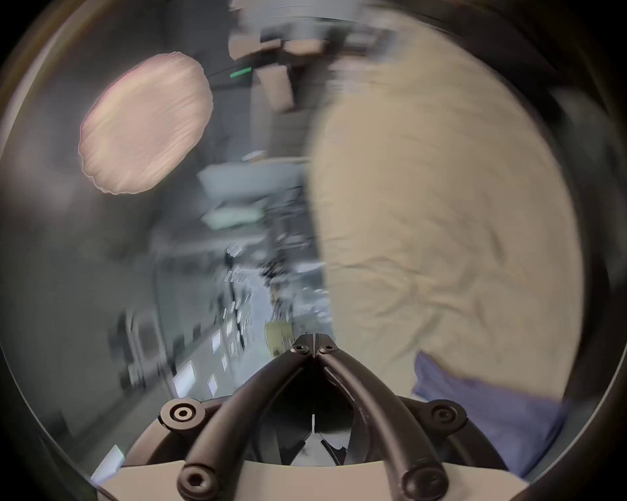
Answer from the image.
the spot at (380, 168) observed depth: 0.45 m
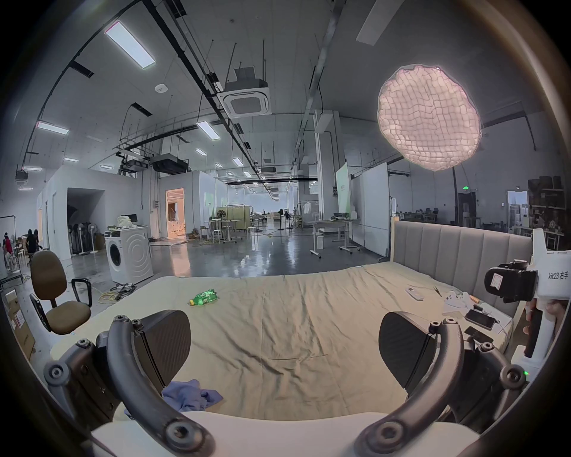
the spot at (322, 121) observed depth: 4.13 m
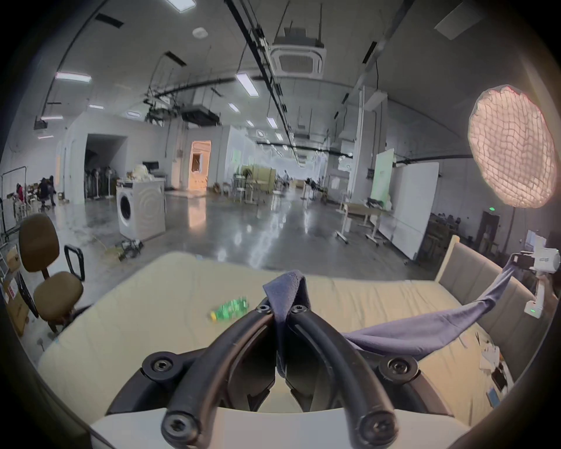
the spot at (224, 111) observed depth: 5.99 m
